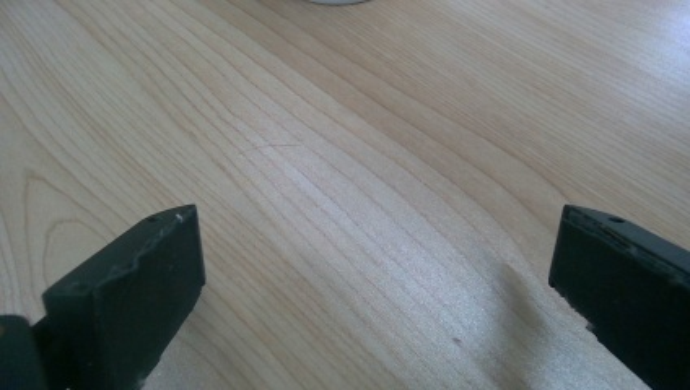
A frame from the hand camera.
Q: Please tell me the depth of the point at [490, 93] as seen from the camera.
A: Approximately 14.8cm.
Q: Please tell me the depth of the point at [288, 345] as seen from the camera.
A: Approximately 10.4cm.
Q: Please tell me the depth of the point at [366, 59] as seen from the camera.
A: Approximately 16.2cm.
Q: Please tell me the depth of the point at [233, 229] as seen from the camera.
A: Approximately 12.4cm.
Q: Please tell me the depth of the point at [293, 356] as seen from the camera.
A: Approximately 10.3cm.
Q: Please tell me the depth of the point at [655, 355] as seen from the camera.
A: Approximately 6.4cm.
